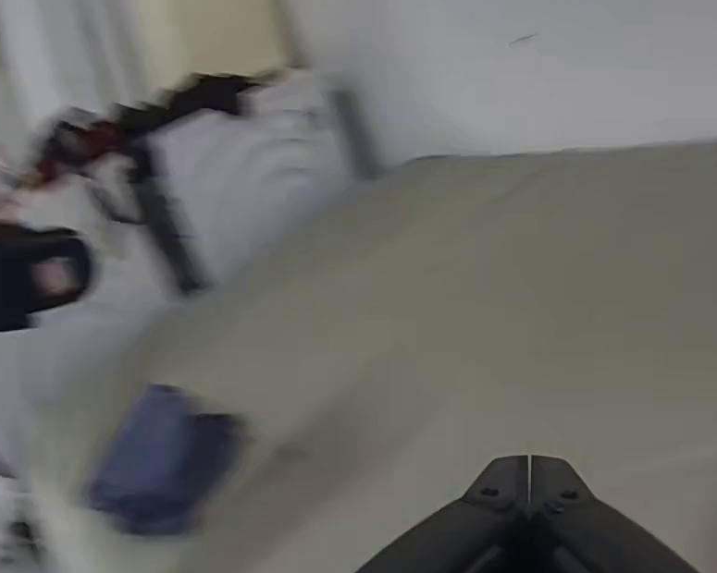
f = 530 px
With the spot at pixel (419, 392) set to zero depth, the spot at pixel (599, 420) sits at -0.144 meters.
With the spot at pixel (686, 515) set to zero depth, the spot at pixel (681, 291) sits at 0.197 meters.
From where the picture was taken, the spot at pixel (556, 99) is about 1.105 meters away.
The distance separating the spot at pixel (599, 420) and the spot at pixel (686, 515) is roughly 0.122 meters.
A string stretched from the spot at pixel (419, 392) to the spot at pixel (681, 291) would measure 0.306 meters.
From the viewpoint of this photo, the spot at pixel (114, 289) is 1.117 meters away.
